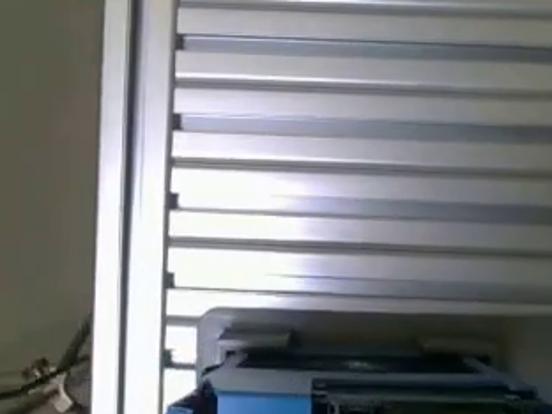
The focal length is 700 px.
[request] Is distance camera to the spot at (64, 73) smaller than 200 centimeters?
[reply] Yes.
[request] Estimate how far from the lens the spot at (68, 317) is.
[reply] Approximately 115.8 centimeters.
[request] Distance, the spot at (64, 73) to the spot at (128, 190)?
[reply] Approximately 90.4 centimeters.
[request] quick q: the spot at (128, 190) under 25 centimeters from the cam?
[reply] No.
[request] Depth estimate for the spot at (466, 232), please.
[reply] Approximately 34.4 centimeters.
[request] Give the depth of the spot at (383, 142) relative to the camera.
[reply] Approximately 35.0 centimeters.
